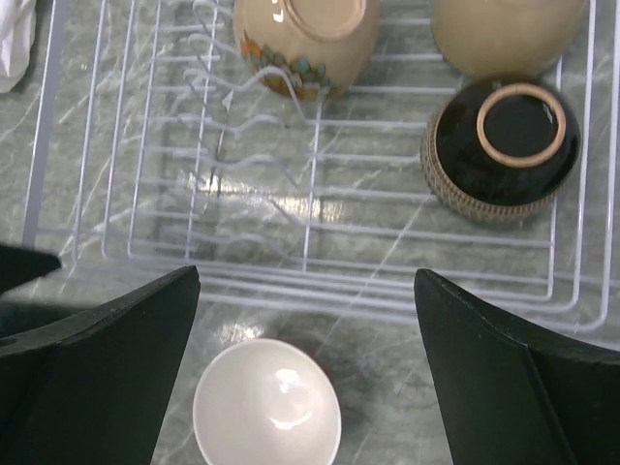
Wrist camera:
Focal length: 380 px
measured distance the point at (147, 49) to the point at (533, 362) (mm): 449
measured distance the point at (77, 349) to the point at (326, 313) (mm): 273
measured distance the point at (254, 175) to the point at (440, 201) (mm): 172
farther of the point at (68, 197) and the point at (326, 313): point at (68, 197)
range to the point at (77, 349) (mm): 79
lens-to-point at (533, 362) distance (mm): 67
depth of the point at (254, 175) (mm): 363
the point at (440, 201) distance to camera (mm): 328
